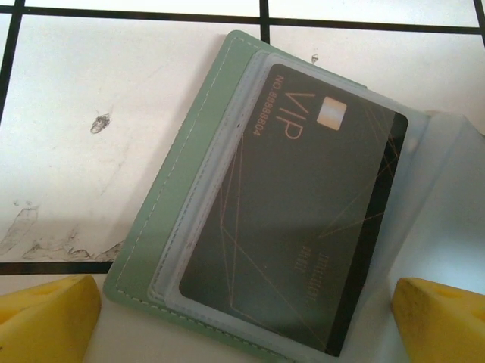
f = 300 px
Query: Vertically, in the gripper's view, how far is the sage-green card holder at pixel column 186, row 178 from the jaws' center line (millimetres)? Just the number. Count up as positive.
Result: 29
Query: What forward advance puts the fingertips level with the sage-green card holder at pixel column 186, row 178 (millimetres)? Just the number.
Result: 23
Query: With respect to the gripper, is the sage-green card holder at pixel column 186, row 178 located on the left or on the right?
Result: left
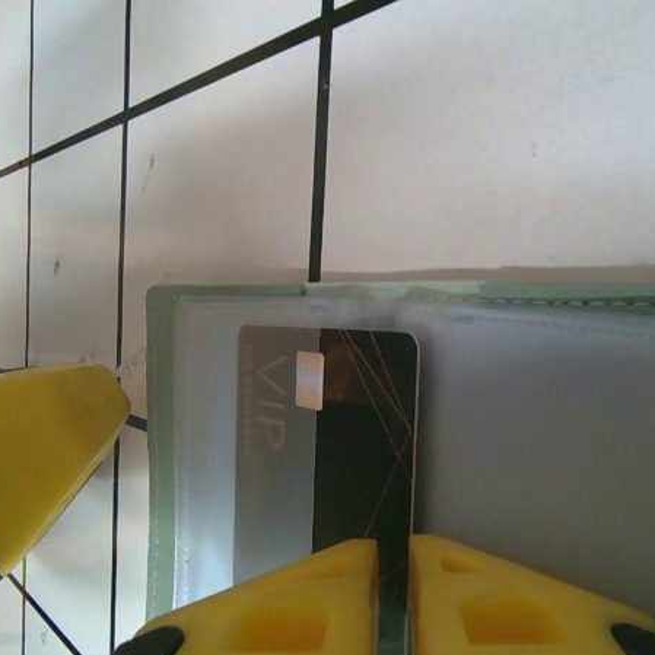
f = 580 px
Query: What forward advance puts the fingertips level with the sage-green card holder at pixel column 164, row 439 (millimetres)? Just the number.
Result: 68
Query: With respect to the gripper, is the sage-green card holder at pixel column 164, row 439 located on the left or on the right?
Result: left
